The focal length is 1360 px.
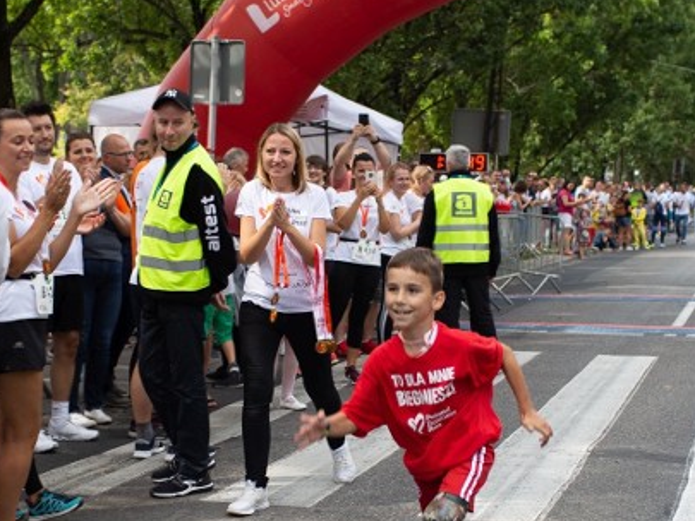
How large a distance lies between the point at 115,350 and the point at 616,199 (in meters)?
33.9

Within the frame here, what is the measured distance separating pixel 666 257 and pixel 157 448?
90.6ft

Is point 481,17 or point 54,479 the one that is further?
point 481,17

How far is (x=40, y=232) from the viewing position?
4.71 metres

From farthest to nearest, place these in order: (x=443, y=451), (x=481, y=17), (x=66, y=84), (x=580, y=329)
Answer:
(x=66, y=84), (x=481, y=17), (x=580, y=329), (x=443, y=451)

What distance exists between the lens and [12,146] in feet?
18.2

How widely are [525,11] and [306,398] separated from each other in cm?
1772

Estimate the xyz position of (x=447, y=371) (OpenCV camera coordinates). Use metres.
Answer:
(0.33, 0.37, 4.52)

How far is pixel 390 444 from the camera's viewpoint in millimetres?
8264

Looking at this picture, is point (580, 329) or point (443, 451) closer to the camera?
point (443, 451)

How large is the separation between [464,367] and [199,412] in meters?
2.69

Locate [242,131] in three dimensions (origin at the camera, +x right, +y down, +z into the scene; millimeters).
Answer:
(-1139, -1405, 14855)

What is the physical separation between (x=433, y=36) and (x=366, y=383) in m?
24.5

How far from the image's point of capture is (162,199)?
6.84 meters

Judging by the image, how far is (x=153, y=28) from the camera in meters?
28.6

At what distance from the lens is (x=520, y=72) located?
43758mm

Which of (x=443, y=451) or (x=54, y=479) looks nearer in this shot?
(x=443, y=451)

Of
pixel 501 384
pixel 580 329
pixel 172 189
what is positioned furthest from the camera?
pixel 580 329

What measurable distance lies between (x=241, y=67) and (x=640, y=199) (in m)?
32.5

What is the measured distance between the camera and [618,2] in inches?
1230

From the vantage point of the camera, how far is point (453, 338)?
4.54 m

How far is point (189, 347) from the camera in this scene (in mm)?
6819

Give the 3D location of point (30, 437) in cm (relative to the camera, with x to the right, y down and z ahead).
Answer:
(-129, 72, 549)
